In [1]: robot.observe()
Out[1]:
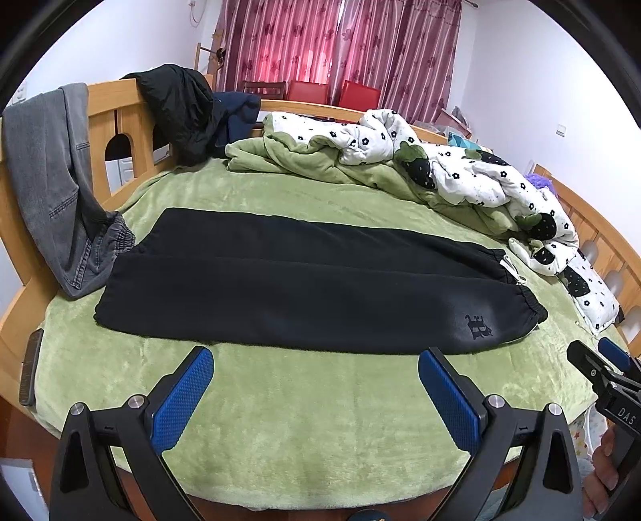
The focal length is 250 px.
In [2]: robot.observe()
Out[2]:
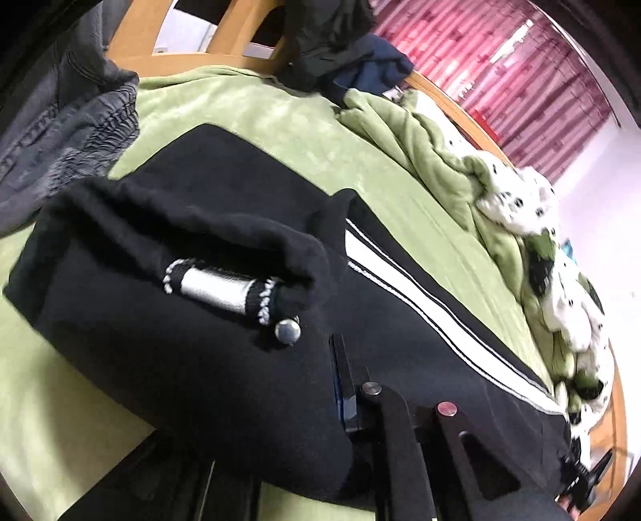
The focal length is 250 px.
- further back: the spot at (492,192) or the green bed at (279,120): the spot at (492,192)
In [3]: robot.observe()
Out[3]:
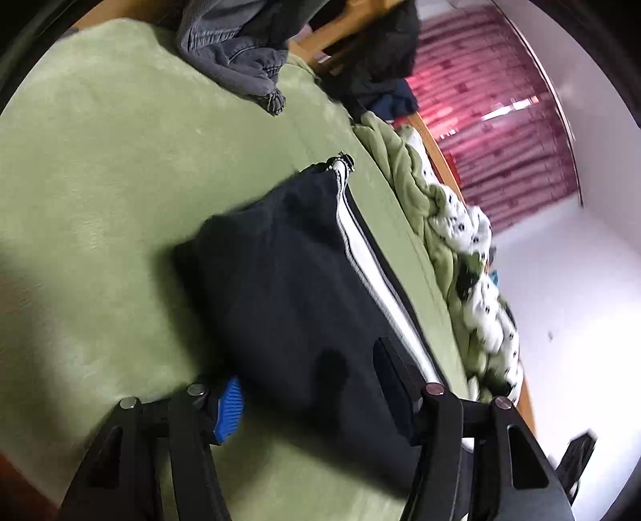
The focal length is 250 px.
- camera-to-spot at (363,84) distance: 23.1 in
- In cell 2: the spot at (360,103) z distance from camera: 18.9 in
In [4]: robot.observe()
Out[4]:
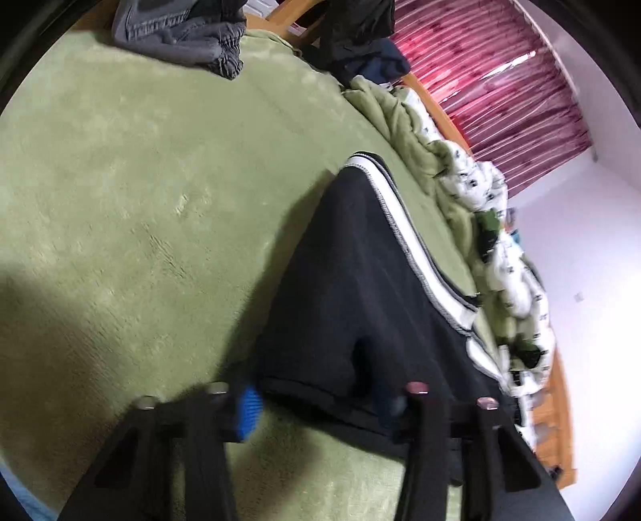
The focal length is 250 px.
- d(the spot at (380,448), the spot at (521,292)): 36.0 in
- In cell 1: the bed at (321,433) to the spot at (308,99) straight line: 93.3 in
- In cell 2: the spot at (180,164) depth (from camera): 6.0 in
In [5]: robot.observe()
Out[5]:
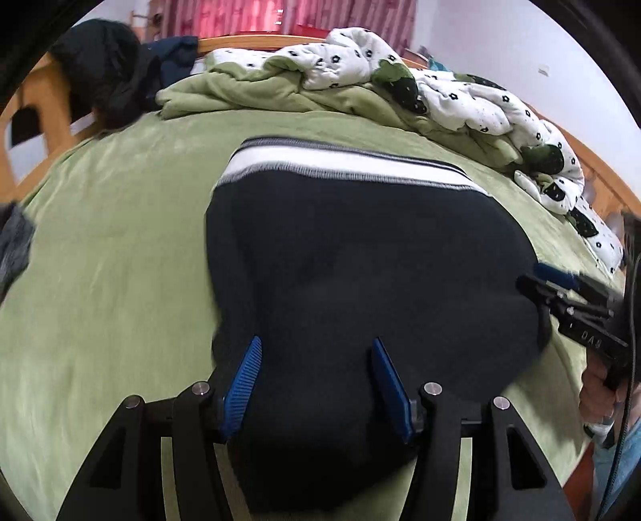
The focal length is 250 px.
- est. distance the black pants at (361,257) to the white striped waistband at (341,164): 4.0 in
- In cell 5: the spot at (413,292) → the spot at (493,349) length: 2.8 in
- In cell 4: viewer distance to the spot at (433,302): 10.3 in
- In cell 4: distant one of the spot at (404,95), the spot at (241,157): the spot at (404,95)
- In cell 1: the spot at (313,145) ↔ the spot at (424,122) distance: 83.2 in
